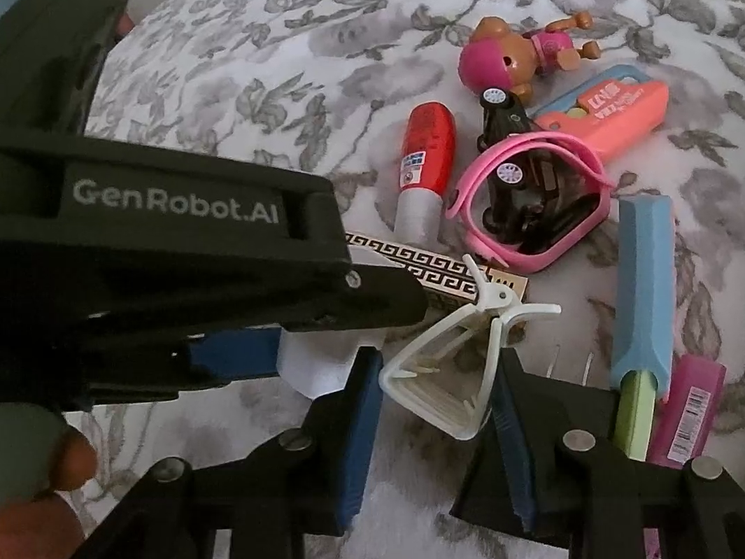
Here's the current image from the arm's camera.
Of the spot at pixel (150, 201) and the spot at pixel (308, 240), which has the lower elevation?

spot at pixel (308, 240)

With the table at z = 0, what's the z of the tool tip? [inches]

1.2

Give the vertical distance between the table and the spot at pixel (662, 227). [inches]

1.4

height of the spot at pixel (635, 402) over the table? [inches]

1.2

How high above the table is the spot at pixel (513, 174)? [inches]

1.2

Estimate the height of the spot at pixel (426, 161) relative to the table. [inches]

0.7

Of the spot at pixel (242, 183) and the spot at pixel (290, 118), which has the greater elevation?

spot at pixel (242, 183)

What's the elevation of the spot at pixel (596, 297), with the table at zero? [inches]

0.0

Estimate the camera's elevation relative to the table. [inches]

6.2

